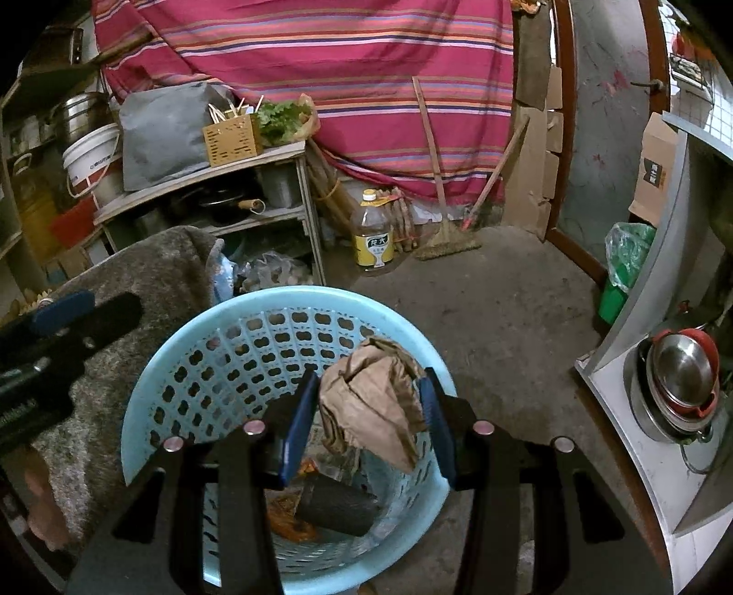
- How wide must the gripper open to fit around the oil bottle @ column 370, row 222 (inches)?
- About 5.6 inches
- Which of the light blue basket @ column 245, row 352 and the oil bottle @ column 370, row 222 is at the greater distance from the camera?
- The oil bottle
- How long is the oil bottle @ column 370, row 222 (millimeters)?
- About 310 millimeters
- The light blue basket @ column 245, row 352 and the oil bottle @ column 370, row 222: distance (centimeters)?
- About 85.4 centimeters
